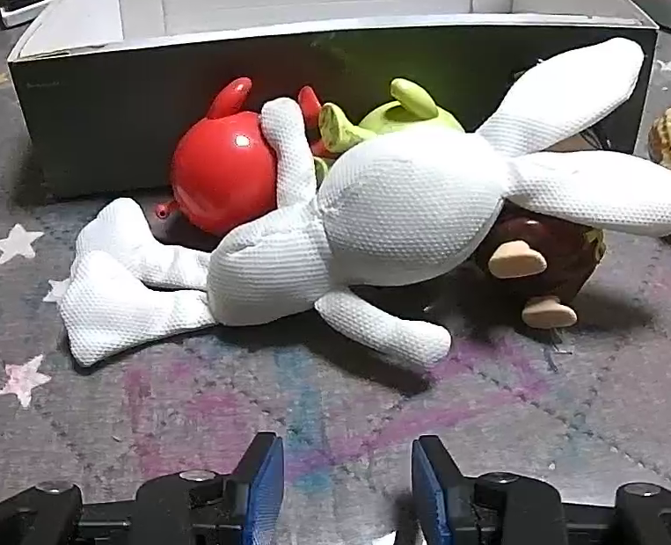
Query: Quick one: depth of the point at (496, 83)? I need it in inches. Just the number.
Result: 10.2
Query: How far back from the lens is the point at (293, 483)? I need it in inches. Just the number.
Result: 7.0
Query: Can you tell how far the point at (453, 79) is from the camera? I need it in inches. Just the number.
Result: 10.1
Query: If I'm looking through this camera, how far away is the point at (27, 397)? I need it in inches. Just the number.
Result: 7.8
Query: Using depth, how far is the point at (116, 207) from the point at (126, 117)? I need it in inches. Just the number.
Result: 1.5
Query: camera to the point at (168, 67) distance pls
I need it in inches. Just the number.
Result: 9.4
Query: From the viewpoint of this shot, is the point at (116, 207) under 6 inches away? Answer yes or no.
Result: No
